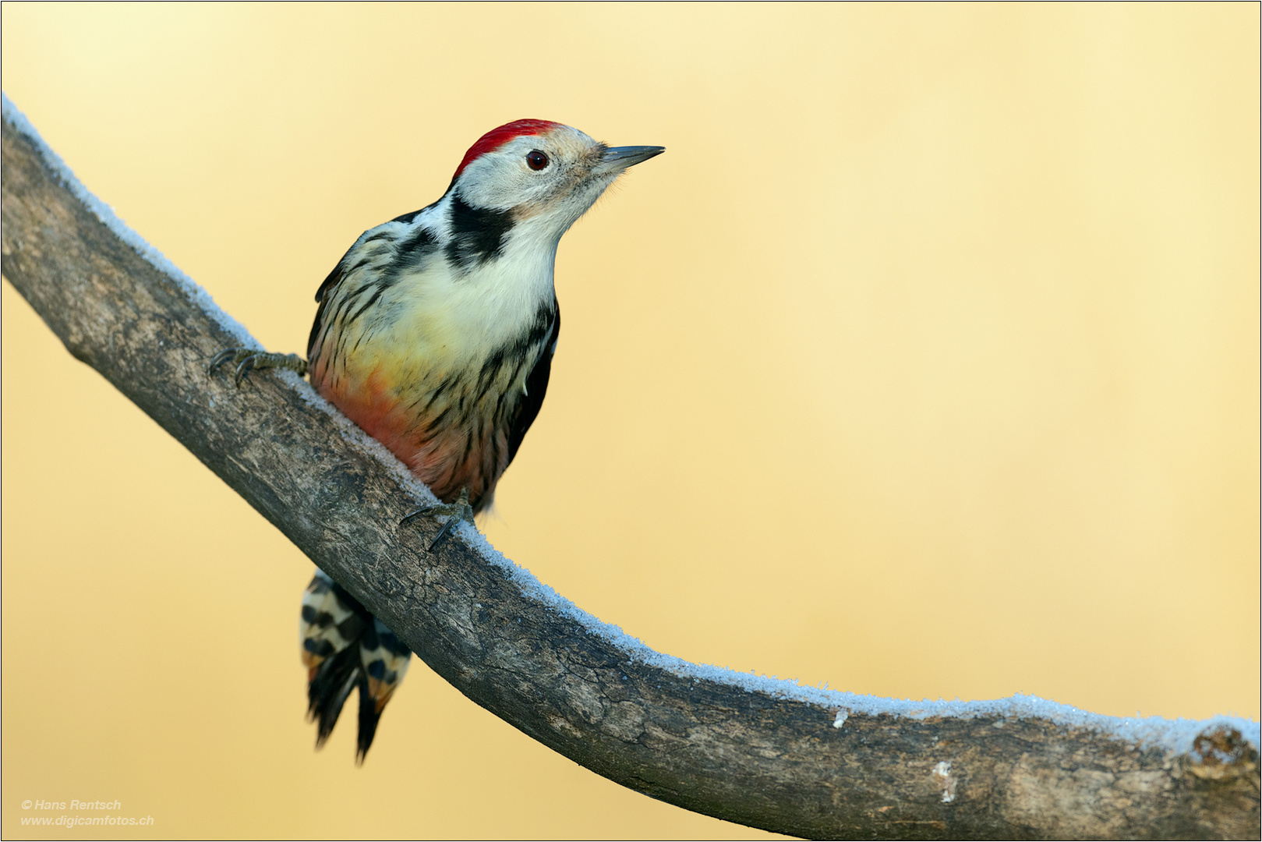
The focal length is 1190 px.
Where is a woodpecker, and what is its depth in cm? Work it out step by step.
Location: (442, 358)
Edge pixels: (316, 741), (533, 120)
Apparent size = √((533 - 316)² + (741 - 120)²) = 658 px
True size ≈ 19.0 cm
Distance = focal length · true size / apparent size = 1190 · 19.0 / 658 = 34.4 cm
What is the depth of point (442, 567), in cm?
30.3
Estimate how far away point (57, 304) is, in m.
0.32
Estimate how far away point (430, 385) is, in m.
0.34
